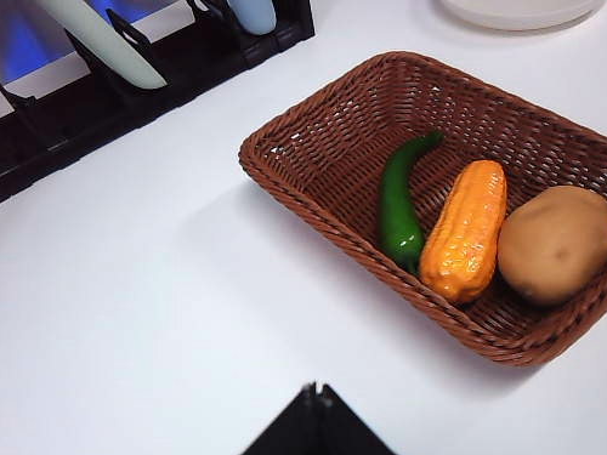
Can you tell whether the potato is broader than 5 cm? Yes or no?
Yes.
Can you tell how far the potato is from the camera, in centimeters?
33.7 cm.
